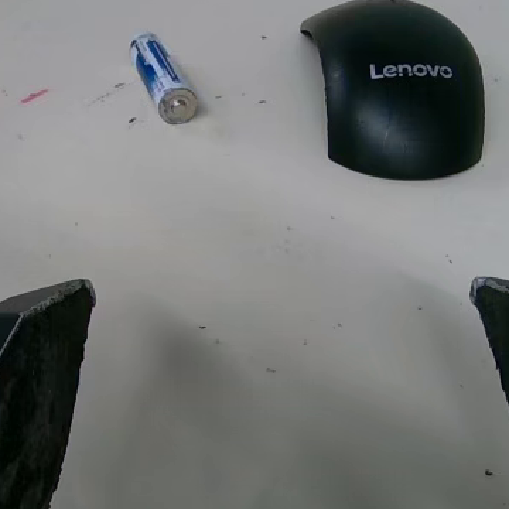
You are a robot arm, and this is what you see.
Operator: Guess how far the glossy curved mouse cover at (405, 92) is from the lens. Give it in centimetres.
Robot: 16.9 centimetres
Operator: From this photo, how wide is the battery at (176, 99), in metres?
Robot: 0.012 metres
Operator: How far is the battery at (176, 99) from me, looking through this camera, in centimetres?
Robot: 18.7 centimetres
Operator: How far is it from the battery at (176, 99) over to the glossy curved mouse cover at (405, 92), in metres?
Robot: 0.074 metres
